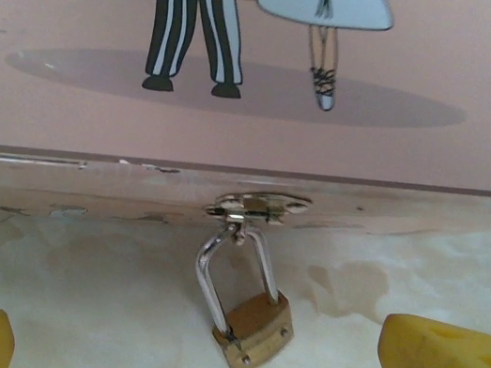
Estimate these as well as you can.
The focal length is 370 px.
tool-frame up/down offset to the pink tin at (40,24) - Up 2.8 in
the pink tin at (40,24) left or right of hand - Left
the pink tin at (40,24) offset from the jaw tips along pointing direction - 0.6 in
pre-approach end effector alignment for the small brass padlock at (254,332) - Right 0.8 in; down 1.1 in
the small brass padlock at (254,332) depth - 5.1 in
